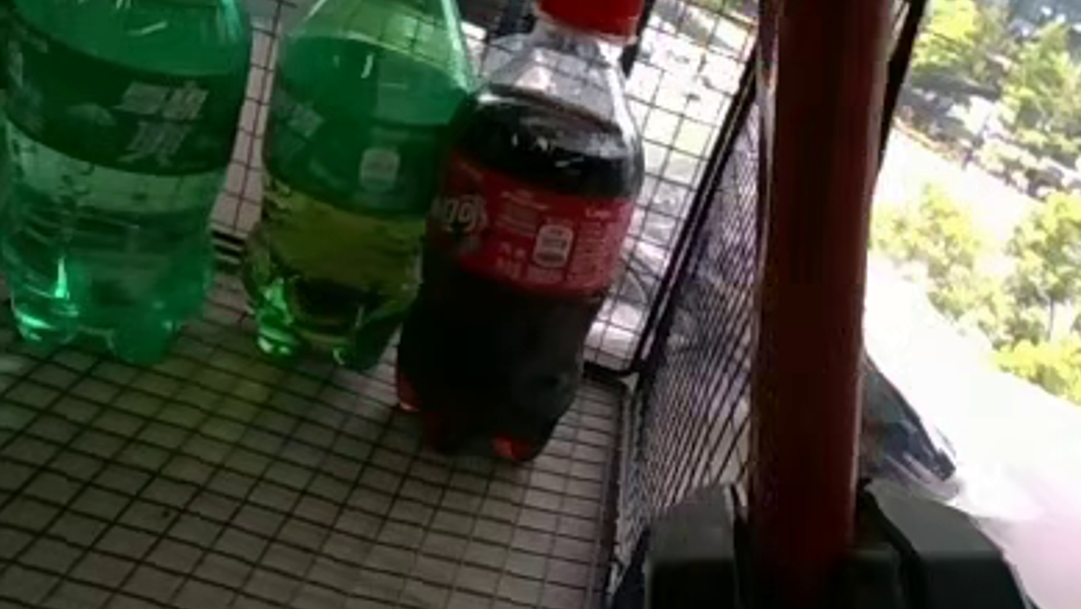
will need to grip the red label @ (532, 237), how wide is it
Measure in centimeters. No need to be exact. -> 3
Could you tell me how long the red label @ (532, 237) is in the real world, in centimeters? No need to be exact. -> 6
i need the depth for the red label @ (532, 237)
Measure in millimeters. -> 323
